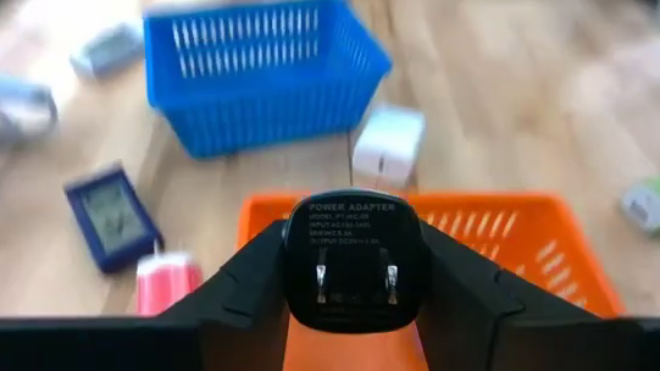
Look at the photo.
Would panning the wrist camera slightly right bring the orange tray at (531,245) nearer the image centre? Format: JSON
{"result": "yes"}
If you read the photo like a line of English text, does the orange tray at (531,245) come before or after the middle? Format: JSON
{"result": "after"}
